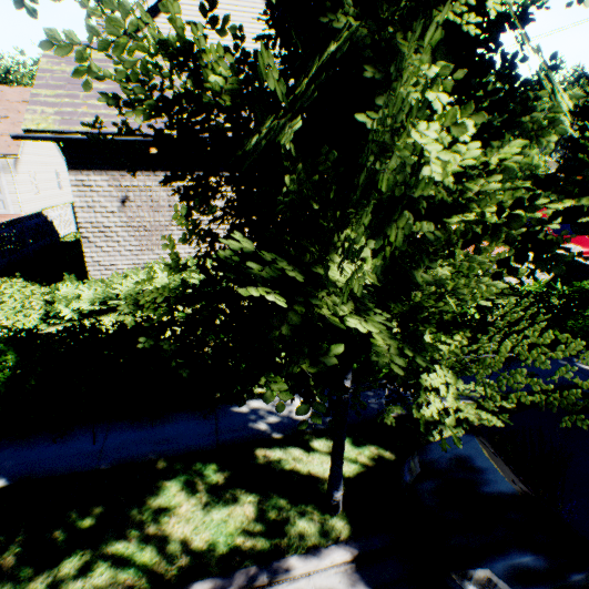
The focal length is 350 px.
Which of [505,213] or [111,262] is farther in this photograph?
[111,262]

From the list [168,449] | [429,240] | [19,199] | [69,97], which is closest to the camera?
[429,240]

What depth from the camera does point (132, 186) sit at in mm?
8526

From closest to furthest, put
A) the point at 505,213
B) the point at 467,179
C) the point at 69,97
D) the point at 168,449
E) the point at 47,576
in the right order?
the point at 505,213
the point at 467,179
the point at 47,576
the point at 168,449
the point at 69,97

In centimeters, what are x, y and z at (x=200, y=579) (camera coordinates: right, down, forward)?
(-101, 308, 373)

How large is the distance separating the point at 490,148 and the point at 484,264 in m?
0.93

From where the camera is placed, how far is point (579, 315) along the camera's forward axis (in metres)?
8.22

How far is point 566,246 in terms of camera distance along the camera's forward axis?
12665 mm

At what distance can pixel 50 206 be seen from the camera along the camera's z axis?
87.8 ft

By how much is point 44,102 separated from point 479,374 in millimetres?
9962

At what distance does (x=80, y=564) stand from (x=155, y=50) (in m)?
5.01

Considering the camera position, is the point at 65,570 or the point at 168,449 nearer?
the point at 65,570

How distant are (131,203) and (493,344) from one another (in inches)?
327

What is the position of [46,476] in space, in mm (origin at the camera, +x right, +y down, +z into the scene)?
(-3556, 2621, 5037)

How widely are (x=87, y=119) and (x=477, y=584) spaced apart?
33.4ft

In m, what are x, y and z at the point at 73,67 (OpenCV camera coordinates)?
(-5.35, -5.50, 8.92)

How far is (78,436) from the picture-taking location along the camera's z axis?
582 centimetres

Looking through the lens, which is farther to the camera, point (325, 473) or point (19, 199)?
point (19, 199)

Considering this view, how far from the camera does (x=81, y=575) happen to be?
3769mm

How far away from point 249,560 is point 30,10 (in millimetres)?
4831

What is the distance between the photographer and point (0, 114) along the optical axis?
23.4 metres

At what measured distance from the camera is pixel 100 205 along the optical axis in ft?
27.8

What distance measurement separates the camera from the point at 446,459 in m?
4.10
